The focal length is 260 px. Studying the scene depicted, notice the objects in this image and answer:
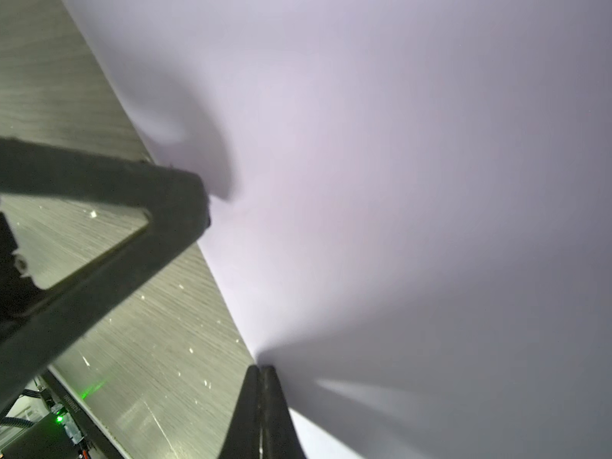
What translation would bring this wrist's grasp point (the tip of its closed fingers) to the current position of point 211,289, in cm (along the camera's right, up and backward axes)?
(-2.0, 3.0, 0.0)

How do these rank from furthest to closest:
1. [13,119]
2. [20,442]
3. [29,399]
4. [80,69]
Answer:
[29,399], [20,442], [13,119], [80,69]

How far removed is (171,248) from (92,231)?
0.099m

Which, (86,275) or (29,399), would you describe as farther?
(29,399)

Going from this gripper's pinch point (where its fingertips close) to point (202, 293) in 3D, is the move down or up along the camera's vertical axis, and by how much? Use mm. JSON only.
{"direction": "up", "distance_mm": 28}

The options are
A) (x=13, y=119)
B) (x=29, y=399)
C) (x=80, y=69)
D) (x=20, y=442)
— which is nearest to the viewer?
(x=80, y=69)

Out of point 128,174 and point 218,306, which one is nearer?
point 128,174

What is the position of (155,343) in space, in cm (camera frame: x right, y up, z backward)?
(-8.1, -5.8, -12.7)

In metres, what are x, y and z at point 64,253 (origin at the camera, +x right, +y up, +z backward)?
(-0.161, -0.015, -0.148)

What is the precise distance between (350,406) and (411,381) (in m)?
0.022

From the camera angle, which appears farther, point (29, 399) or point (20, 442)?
point (29, 399)

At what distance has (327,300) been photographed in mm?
71

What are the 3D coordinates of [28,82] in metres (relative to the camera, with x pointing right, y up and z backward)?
(-0.130, 0.065, -0.102)

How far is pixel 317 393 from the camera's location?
8.4 cm

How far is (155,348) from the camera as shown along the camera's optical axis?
0.425 ft

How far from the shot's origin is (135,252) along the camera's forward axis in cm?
5.6

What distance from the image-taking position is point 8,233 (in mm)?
64

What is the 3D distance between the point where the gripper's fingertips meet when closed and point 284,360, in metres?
0.014

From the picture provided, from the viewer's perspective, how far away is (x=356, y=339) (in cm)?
7.1

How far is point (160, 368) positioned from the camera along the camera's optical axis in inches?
5.30

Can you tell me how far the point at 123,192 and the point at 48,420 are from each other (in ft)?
1.288

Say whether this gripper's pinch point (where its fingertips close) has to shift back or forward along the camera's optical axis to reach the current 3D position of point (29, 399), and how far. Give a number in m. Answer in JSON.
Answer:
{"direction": "forward", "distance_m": 0.187}

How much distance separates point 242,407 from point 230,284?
0.034 m

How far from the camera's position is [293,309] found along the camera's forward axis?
0.077m

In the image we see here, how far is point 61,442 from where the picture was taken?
25.2cm
